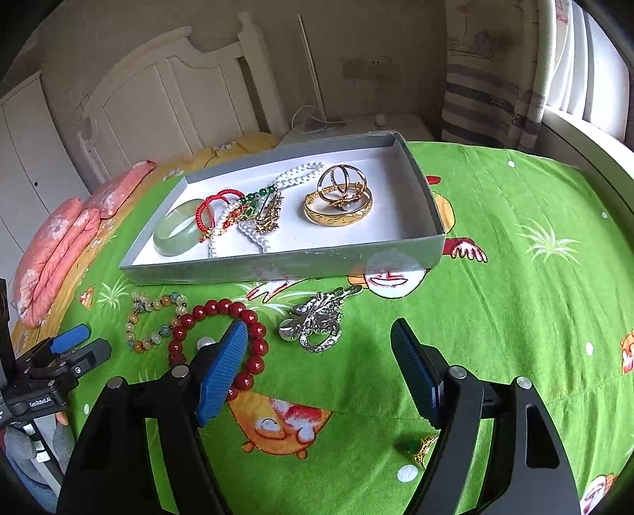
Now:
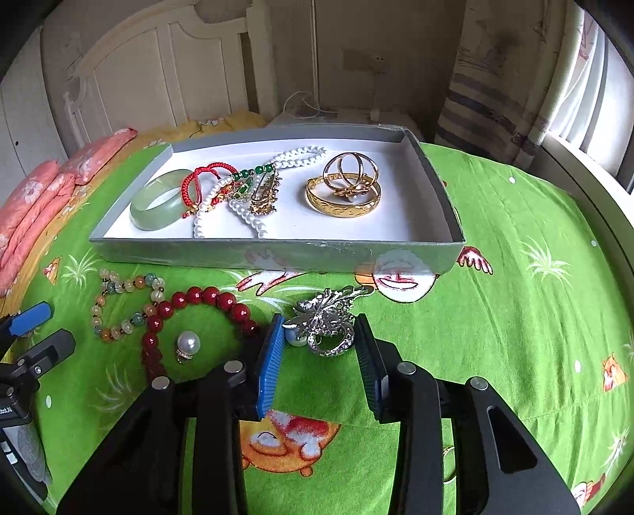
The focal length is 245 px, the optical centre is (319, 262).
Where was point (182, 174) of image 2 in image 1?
[196, 204]
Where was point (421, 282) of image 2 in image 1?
[411, 277]
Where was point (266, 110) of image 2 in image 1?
[276, 129]
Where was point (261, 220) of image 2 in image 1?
[265, 237]
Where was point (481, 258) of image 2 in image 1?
[475, 248]
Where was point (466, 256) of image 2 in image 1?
[459, 247]
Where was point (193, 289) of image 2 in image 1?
[210, 302]
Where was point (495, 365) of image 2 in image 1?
[490, 353]
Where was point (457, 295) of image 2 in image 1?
[447, 286]
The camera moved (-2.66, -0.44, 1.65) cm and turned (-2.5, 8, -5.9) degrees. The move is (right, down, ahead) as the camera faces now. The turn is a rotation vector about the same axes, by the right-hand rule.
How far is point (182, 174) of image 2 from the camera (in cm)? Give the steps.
Same point in image 1: (196, 204)
Lens distortion: too large to triangulate
Depth ≈ 20.9 cm
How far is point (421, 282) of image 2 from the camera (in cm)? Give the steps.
Same point in image 1: (411, 277)
Lens distortion: too large to triangulate
Depth ≈ 14.5 cm
